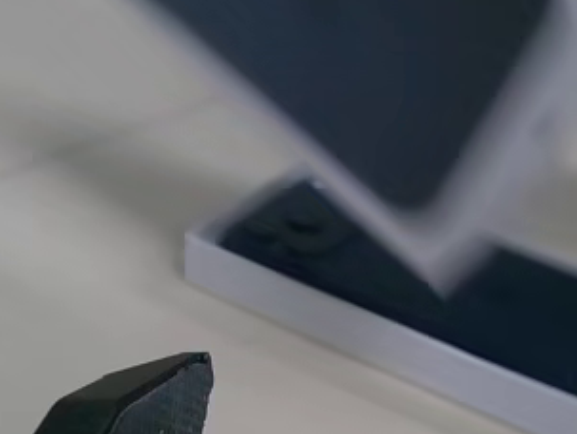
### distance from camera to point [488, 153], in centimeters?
16.3 cm from the camera.

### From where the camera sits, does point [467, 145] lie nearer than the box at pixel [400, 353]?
yes

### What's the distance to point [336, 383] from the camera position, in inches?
The depth is 9.8 in.

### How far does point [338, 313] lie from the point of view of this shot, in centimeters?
Close to 25.9 cm.

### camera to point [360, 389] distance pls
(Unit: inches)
The depth is 9.8 in.

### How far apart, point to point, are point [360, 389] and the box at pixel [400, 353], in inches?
The distance is about 0.7 in.

